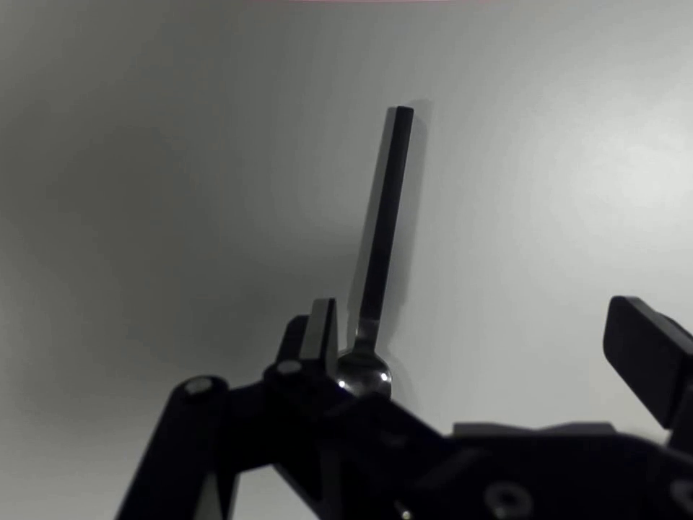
How much extra depth does point (73, 432) have over the dark handle at (388, 217), in centimetres? Reply in plain English.
Point (73, 432) is 4.7 centimeters farther back.
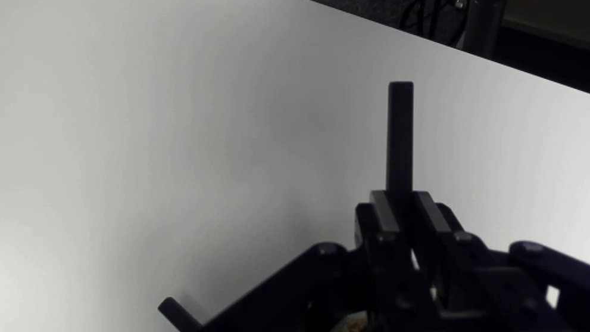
How much extra depth does point (24, 56) have over point (225, 184), in centimetres? Reply in plain English.
Point (24, 56) is 12.3 centimeters farther back.
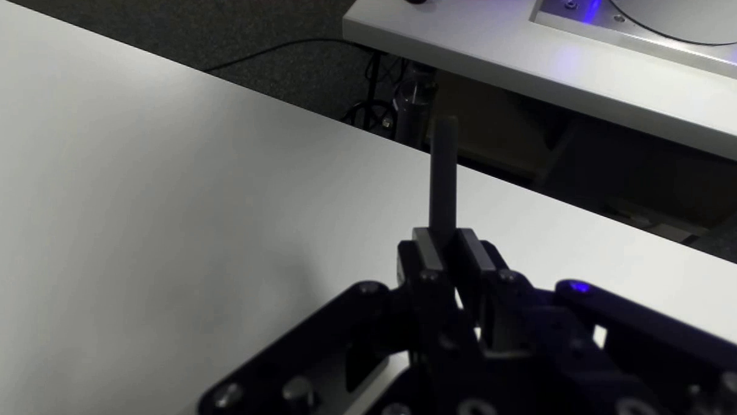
How much extra depth does point (125, 146) have over point (370, 260), in centimetres? Reply in plain English.
Point (125, 146) is 4.7 centimeters farther back.
